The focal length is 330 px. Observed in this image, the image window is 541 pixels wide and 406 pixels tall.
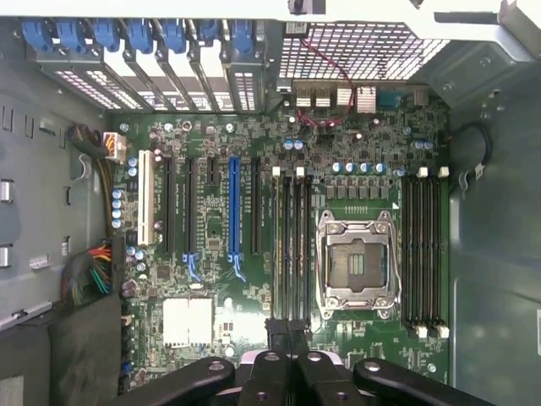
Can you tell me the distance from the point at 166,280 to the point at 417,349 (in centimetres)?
25.4

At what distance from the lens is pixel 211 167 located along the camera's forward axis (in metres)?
0.32

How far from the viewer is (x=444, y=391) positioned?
0.294 feet

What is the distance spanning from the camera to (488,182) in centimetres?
27.6

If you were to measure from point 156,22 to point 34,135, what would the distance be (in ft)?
0.37

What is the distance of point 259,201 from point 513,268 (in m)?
0.21

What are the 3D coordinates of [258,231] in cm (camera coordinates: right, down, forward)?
(-1.1, 2.4, 32.2)

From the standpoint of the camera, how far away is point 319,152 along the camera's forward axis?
1.070ft

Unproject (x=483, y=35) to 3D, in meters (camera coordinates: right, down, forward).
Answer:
(0.124, -0.100, 0.191)

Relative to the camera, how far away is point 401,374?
98mm

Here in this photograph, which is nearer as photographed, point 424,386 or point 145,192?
point 424,386

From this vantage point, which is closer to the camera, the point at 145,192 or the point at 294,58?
the point at 294,58

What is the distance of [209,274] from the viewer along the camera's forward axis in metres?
0.32

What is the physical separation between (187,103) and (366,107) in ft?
0.53

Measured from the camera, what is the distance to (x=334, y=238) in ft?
1.04

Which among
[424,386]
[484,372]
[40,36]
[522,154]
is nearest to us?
[424,386]

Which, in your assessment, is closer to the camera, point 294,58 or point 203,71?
point 203,71

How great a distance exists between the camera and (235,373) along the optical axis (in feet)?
0.33

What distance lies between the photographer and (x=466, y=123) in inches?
11.54

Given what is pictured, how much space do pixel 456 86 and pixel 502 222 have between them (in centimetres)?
11.2

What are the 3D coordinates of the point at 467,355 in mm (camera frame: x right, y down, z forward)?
(180, 135, 299)

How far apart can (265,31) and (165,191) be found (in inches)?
6.82

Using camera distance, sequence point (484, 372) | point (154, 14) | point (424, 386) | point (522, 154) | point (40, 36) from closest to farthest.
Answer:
point (424, 386) → point (154, 14) → point (40, 36) → point (522, 154) → point (484, 372)
